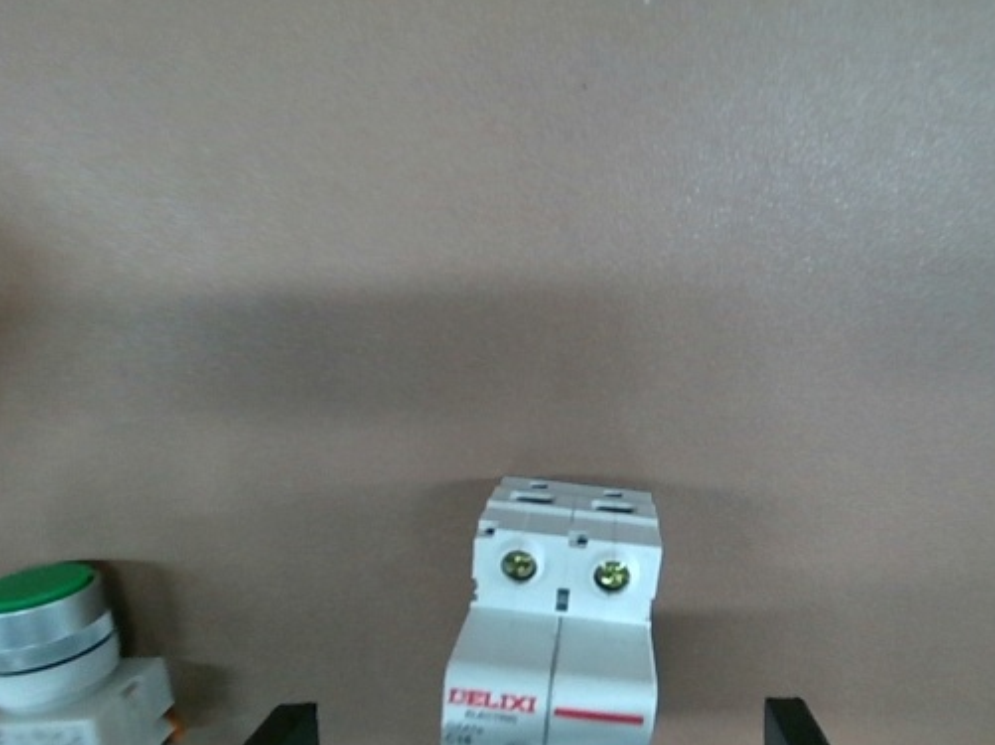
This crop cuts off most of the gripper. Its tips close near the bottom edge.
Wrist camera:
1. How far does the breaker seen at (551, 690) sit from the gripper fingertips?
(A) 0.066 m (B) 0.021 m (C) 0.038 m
(C)
